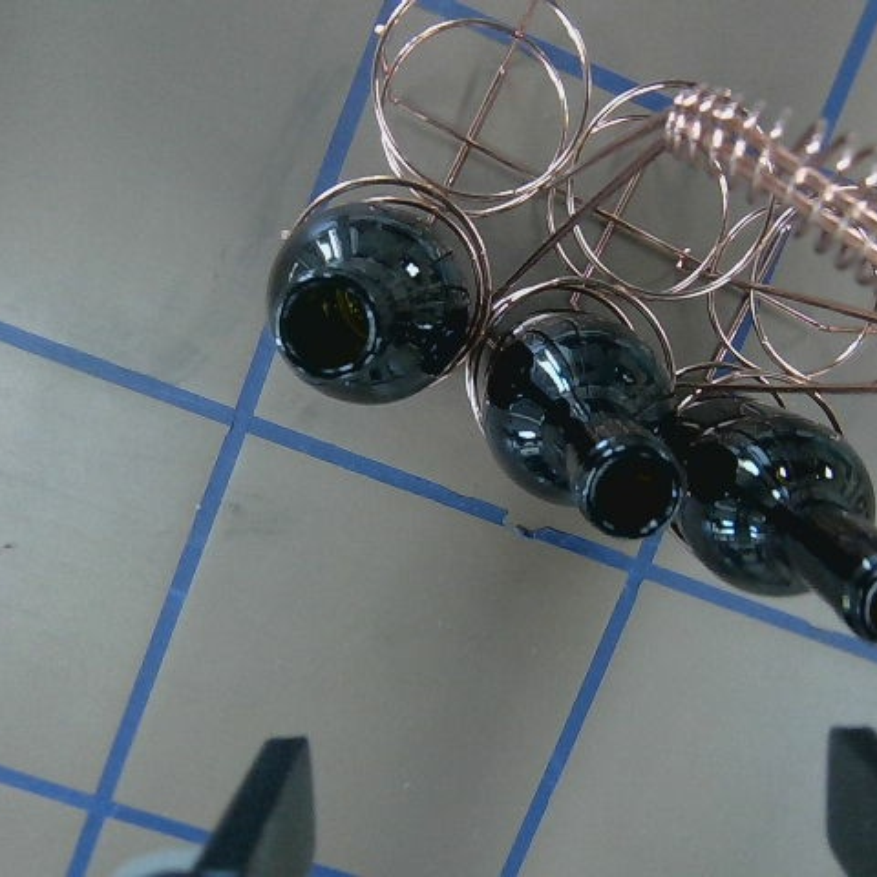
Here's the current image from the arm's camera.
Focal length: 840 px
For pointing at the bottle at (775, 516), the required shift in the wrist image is up.
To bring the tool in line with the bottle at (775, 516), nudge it right.
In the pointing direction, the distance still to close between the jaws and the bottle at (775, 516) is 135mm.
